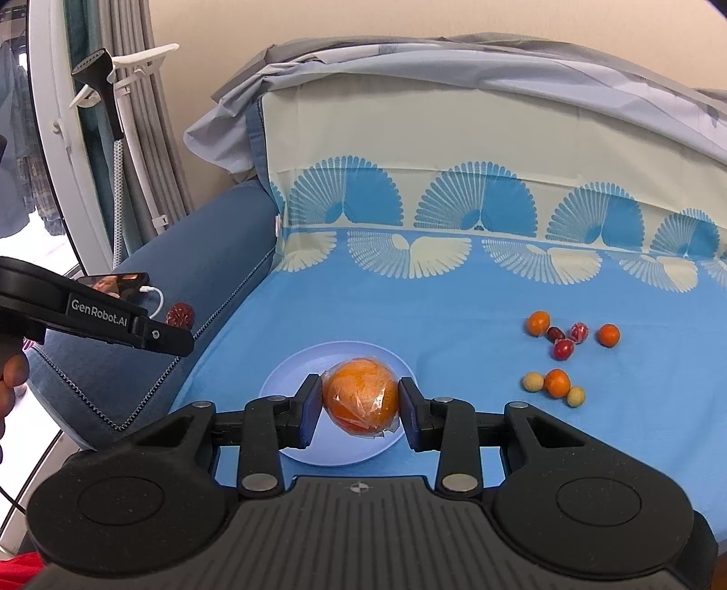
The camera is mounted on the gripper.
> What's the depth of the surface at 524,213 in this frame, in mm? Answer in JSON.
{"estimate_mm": 674}
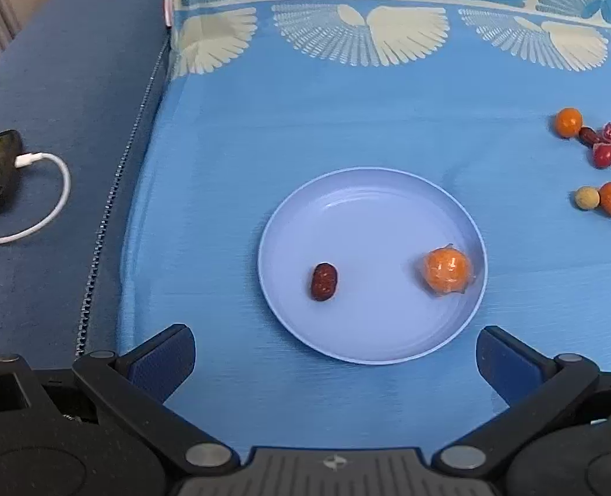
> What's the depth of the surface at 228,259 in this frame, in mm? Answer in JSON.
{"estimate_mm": 407}
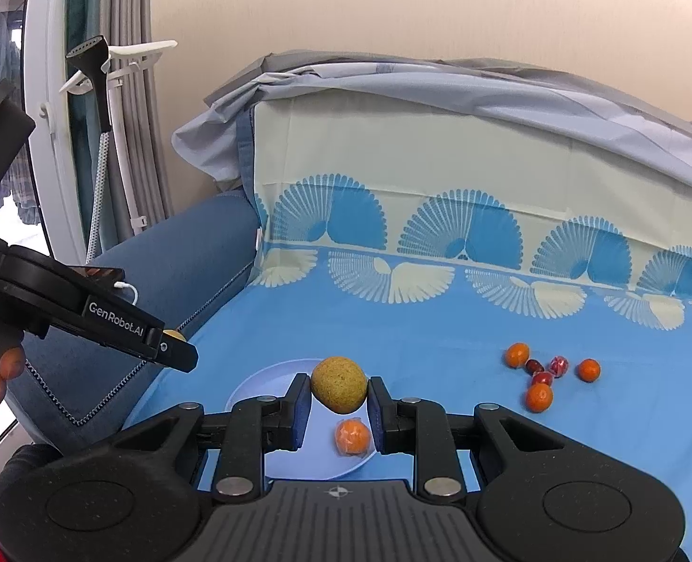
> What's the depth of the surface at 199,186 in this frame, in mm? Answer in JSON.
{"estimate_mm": 1089}
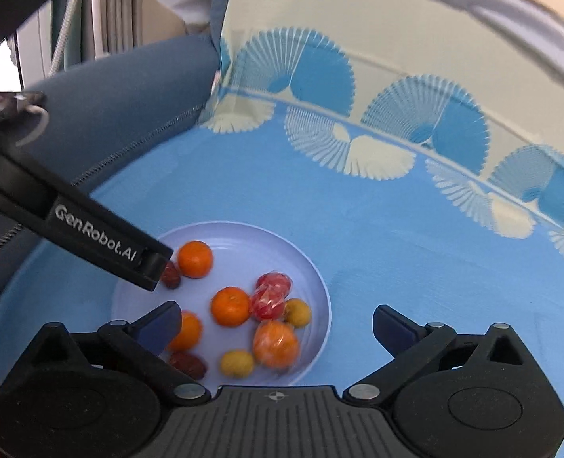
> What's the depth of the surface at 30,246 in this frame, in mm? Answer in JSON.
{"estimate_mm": 251}
